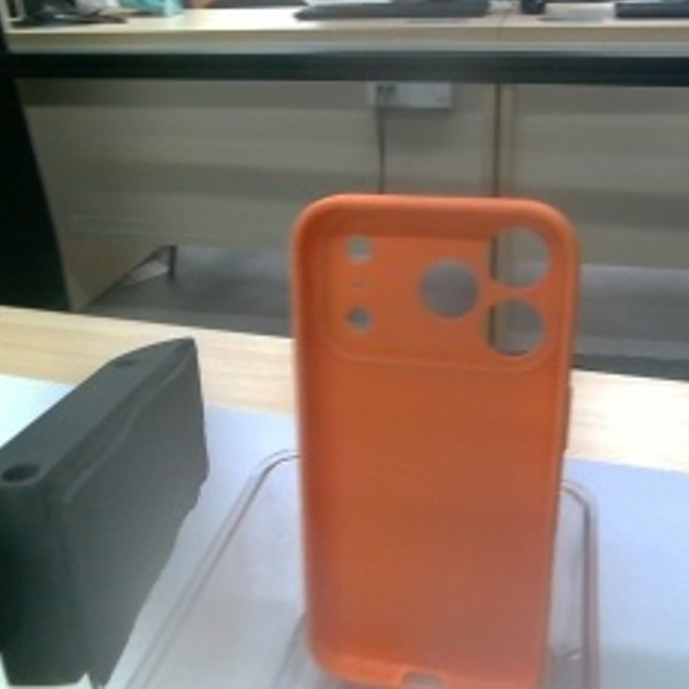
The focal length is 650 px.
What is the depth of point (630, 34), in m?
1.149
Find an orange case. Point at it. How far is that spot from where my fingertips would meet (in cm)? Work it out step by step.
Where the fingertips would meet: at (472, 366), depth ≈ 11.2 cm
Orange case: at (432, 414), depth ≈ 18.5 cm
Ahead = object depth − fingertip depth = 18.5 − 11.2 = 7.3 cm
Right of the fingertips ≈ -0.5 cm
Down from the fingertips ≈ 1.8 cm
Straight-line distance = √(ahead² + right² + down²) = √(7.3² + (-0.5)² + 1.8²) = 7.5 cm
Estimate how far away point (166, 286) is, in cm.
201.2
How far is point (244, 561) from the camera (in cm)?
25.7
